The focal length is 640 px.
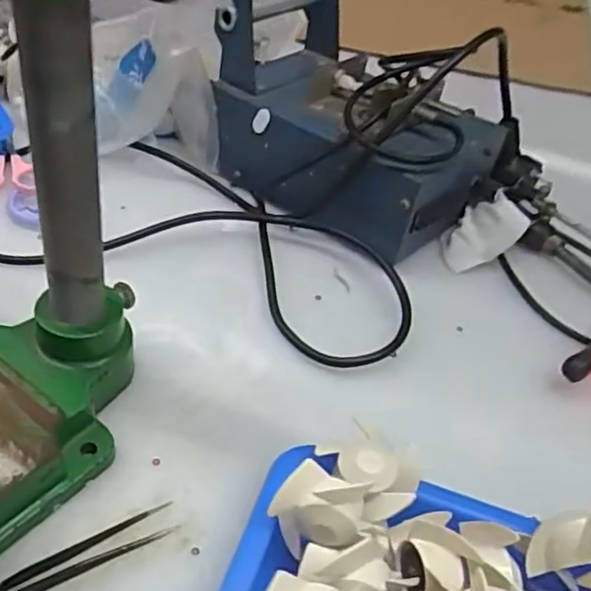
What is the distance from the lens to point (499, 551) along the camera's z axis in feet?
0.867

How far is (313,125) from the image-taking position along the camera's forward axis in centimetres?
45.2

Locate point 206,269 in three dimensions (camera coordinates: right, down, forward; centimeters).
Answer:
(-6.1, -1.6, 42.4)

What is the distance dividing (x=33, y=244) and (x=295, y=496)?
0.266 metres

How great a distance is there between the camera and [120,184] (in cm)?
48.7

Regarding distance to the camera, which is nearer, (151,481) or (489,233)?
(151,481)

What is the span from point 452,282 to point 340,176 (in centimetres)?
10.2

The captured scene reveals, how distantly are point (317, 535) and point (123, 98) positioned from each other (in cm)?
37.9

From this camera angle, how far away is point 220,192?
0.490m

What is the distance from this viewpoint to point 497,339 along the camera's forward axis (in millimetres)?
412

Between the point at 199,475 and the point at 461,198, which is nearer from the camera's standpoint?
the point at 199,475

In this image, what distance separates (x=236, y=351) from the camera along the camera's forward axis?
36.9 cm

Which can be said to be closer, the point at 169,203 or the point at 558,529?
the point at 558,529

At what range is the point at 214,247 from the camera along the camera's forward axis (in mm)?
445

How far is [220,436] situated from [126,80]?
31.5 cm

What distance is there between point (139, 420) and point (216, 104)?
264 mm

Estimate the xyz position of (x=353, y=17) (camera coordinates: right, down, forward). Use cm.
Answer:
(6.4, -34.7, 88.8)

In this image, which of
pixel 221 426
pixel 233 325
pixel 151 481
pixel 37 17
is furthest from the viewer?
pixel 233 325

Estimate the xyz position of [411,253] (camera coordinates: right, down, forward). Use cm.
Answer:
(7.5, -2.6, 46.6)

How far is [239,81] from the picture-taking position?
48.5 cm

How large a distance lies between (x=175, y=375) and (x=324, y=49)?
325mm

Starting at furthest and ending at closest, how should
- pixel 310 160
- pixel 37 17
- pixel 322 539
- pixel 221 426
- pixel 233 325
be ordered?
pixel 310 160, pixel 233 325, pixel 221 426, pixel 322 539, pixel 37 17

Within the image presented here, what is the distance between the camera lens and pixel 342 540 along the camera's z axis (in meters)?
0.245
